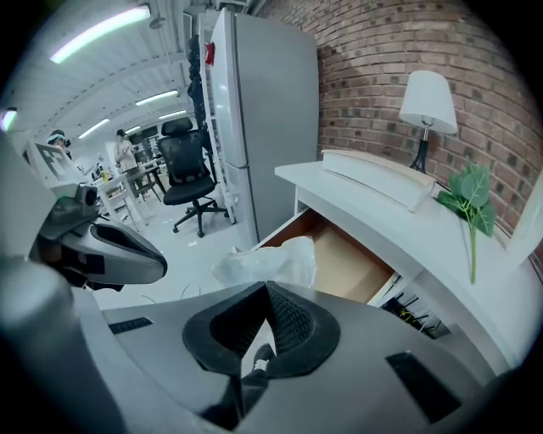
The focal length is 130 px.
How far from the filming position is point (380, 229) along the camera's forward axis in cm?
12.4

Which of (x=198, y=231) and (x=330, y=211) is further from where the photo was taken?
(x=198, y=231)

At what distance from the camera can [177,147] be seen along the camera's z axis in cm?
115.3

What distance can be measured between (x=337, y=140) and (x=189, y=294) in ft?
4.729

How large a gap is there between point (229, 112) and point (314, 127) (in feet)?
1.700

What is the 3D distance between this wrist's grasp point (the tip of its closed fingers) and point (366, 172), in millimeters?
237

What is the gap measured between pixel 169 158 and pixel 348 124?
168.4 centimetres

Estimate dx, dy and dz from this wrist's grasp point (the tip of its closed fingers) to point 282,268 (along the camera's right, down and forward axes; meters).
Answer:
(0.020, -0.004, 0.013)

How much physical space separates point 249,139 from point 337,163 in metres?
0.477

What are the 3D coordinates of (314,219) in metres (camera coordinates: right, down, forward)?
(0.151, 0.004, 0.420)

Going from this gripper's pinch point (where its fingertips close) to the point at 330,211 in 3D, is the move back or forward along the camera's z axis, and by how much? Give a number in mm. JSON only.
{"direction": "forward", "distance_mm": 157}

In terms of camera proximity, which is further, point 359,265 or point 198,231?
point 198,231

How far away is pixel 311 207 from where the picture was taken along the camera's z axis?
32.3 centimetres

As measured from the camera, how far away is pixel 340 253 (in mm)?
354

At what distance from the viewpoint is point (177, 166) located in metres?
1.232

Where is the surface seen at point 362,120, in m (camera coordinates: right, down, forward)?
(0.495, -0.516, 0.496)

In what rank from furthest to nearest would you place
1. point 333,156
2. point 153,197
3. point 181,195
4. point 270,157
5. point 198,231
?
point 153,197, point 198,231, point 181,195, point 270,157, point 333,156

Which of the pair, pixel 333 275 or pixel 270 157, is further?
pixel 270 157

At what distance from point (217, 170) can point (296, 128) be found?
0.760m

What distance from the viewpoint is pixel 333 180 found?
0.236 m

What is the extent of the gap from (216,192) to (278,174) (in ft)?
6.336

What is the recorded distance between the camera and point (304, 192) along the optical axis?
1.069ft

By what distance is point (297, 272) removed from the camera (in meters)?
0.120

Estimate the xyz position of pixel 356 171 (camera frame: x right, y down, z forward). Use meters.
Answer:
(0.164, -0.087, 0.207)

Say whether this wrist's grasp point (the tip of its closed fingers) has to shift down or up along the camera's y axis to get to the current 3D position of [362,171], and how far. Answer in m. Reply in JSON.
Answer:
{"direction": "up", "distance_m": 0.137}

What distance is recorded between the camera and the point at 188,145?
1.200 m

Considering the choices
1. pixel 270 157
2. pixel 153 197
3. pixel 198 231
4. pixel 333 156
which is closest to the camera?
pixel 333 156
